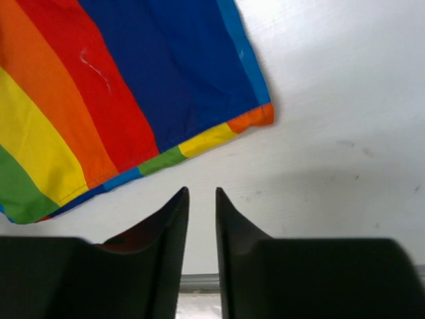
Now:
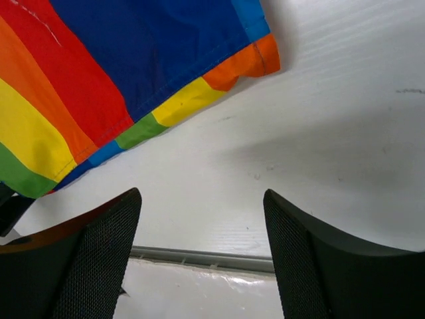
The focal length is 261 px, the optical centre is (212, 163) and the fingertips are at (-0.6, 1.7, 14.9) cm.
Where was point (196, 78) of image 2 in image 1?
[221, 123]
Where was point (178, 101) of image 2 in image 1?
[202, 138]
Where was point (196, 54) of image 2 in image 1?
[226, 108]
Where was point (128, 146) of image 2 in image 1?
[147, 172]
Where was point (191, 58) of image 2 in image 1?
[222, 111]
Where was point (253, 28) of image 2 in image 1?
[261, 98]
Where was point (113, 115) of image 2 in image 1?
[140, 148]
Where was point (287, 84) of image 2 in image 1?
[274, 134]
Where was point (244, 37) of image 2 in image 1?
[256, 102]
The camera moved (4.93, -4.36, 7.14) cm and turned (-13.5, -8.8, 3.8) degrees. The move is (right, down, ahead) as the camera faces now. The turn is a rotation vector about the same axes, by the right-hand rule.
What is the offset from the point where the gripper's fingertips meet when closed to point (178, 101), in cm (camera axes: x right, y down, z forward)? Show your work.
Same point in image 1: (202, 138)
Lens distortion: small
With the camera's turn undone = (202, 138) rotated by (13.5, 8.8, -3.8) degrees = (239, 72)
Shift in x = 239 - 178 = 61 px
Pixels from centre = 239 - 212 = 27 px
Depth = (focal length * move right - pixels from centre * move ahead) / shift = (261 * 4.93 - 27 * 7.14) / 61 = (1286.73 - 192.78) / 61 = 1093.95 / 61 = 17.9 cm
Right of the camera = (x - centre x) * depth / focal length = (178 - 212) * 17.9 / 261 = -2.3 cm
Down from the camera = (y - centre y) * depth / focal length = (101 - 163) * 17.9 / 261 = -4.3 cm
Offset = (right, down, depth) - fingertips = (-2.3, -4.3, 17.9) - (-0.6, 1.7, 14.9) = (-1.7, -6.0, 3.0) cm
Between the fingers? no
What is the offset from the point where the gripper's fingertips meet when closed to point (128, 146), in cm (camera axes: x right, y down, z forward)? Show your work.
Same point in image 1: (147, 172)
Lens distortion: small
With the camera's turn undone = (147, 172) rotated by (13.5, 8.8, -3.8) degrees = (186, 113)
Shift in x = 186 - 128 = 58 px
Pixels from centre = 186 - 212 = -26 px
Depth = (focal length * move right - pixels from centre * move ahead) / shift = (261 * 4.93 - (-26) * 7.14) / 58 = (1286.73 - (-185.64)) / 58 = 1472.37 / 58 = 25.4 cm
Right of the camera = (x - centre x) * depth / focal length = (128 - 212) * 25.4 / 261 = -8.2 cm
Down from the camera = (y - centre y) * depth / focal length = (146 - 163) * 25.4 / 261 = -1.7 cm
Offset = (right, down, depth) - fingertips = (-8.2, -1.7, 25.4) - (-0.6, 1.7, 14.9) = (-7.6, -3.4, 10.5) cm
Between the fingers? no
